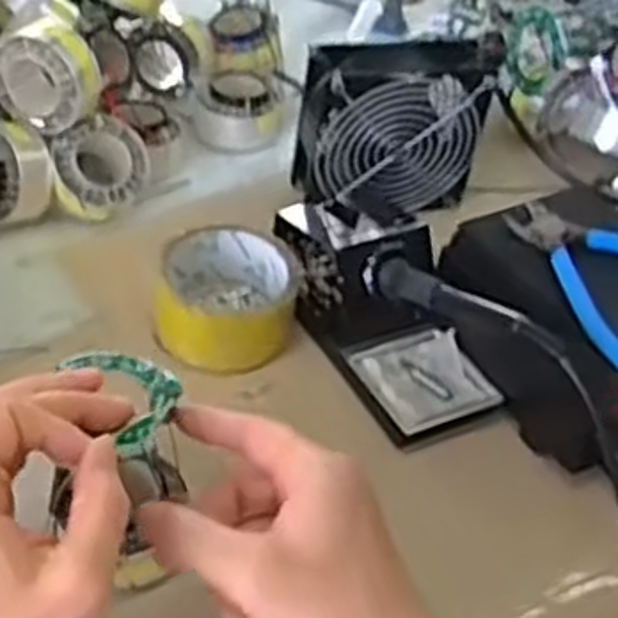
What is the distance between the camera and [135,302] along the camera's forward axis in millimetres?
692

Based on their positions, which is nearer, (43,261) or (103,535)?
(103,535)

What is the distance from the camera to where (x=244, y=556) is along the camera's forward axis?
0.437 m

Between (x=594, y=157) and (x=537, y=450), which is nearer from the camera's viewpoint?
(x=537, y=450)

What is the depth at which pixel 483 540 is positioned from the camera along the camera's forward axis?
0.605 metres

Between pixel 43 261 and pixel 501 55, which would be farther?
pixel 501 55

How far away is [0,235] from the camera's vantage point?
2.374 ft

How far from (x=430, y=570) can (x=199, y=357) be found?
0.581 ft

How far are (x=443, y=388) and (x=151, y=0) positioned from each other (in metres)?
0.380

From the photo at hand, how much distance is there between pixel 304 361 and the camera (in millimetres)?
675

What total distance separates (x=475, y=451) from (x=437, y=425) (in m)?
0.026

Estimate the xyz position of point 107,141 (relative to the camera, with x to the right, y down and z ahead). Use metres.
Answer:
(-0.138, -0.115, 0.738)

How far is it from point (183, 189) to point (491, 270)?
0.845ft

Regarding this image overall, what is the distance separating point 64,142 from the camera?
28.33 inches

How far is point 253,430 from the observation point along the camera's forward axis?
0.495 m

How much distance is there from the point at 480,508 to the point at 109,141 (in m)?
0.346

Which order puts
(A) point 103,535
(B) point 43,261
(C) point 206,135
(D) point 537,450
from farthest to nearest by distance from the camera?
(C) point 206,135 > (B) point 43,261 > (D) point 537,450 > (A) point 103,535

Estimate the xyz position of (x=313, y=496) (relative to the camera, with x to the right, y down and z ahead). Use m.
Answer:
(0.001, 0.078, 0.455)

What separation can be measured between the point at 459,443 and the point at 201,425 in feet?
0.601

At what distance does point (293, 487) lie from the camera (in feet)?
1.525

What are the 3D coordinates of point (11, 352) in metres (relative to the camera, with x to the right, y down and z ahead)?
(-0.175, 0.026, 0.632)

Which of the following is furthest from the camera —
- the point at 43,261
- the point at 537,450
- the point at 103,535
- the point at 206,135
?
the point at 206,135

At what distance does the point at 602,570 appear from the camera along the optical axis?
57.9 cm
